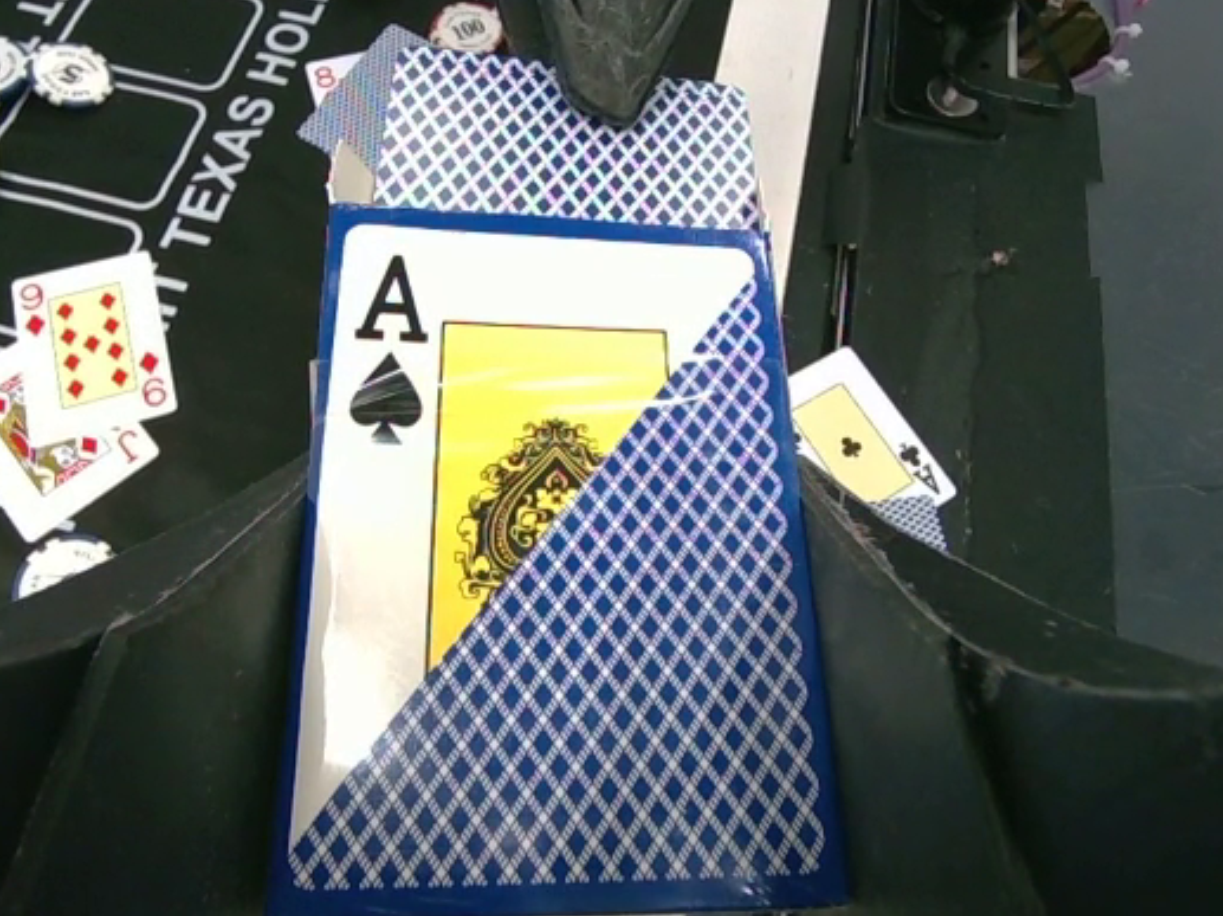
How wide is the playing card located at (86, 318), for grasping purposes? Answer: 6.0 cm
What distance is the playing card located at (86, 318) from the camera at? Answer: 42.8 cm
